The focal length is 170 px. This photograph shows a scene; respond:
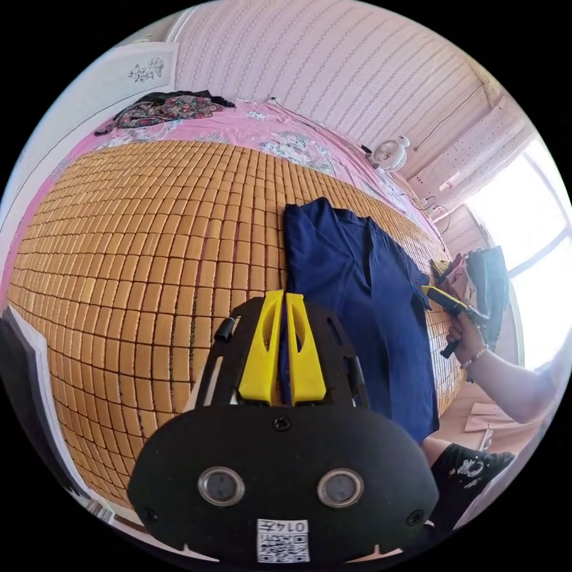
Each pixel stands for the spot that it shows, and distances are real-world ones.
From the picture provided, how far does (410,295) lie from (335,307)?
26.9 centimetres

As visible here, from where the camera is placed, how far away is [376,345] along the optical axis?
26.0 centimetres

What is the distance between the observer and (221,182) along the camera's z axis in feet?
0.877

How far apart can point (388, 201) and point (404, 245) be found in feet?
0.866

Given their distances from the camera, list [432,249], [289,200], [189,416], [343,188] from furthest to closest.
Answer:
[432,249]
[343,188]
[289,200]
[189,416]

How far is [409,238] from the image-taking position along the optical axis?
52.7cm

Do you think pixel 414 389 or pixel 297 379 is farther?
pixel 414 389

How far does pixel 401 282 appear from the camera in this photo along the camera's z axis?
0.368m

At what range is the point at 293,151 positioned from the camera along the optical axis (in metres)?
0.447

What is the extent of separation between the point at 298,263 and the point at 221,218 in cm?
14.0

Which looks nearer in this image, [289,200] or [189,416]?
[189,416]

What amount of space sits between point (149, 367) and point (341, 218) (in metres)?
0.431

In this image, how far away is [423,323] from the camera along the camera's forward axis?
34.6 centimetres

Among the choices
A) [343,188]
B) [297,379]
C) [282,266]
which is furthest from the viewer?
[343,188]

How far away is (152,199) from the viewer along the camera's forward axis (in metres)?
0.202

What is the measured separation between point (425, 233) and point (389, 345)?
0.799m

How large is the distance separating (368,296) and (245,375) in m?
0.289

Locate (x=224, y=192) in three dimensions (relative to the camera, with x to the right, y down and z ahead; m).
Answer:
(-0.113, -0.179, 0.258)

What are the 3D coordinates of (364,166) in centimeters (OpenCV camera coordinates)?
(40.2, -65.0, 67.2)

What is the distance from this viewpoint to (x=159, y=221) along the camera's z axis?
0.194m

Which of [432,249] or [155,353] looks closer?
[155,353]

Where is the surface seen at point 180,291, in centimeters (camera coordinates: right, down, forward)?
(-13.0, 0.0, 18.1)

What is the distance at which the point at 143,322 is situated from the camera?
149mm
